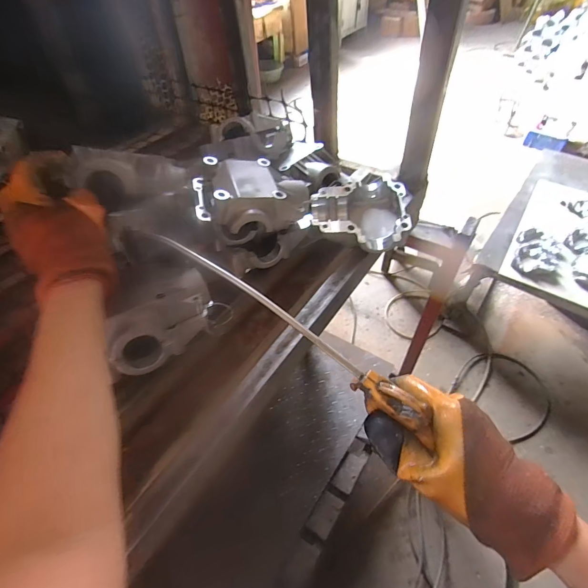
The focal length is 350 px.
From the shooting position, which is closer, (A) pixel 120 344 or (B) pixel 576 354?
(A) pixel 120 344

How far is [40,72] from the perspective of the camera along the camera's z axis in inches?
31.16

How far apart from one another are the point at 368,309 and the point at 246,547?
3.871 ft

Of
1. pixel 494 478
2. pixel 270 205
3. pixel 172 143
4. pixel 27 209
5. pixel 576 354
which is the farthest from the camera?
pixel 576 354

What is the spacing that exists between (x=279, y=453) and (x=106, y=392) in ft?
3.09

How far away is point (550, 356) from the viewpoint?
172.0cm

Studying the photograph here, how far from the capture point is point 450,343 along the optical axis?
1.68 metres

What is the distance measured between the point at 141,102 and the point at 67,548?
3.369 ft

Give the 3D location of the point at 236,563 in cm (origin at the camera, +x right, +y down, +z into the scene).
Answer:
(-15.5, 72.6, 95.1)

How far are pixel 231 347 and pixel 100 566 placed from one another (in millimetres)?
298

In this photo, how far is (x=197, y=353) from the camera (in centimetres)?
47.6

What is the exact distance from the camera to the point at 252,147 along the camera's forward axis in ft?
1.82

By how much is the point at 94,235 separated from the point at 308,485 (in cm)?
104.3

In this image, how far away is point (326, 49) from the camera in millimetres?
606

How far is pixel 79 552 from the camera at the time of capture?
20.3 cm

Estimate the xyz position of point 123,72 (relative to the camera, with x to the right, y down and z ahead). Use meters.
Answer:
(-0.432, -0.561, 0.895)

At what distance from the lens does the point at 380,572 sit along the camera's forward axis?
3.765 feet

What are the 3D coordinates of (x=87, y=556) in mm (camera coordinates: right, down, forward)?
(-119, 151, 203)

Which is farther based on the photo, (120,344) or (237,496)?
(237,496)

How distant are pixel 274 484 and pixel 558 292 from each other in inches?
48.41

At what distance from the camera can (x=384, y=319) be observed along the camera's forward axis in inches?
70.33

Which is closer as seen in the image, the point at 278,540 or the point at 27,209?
the point at 27,209

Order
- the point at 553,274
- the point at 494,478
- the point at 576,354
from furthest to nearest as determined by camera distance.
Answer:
the point at 576,354 → the point at 553,274 → the point at 494,478
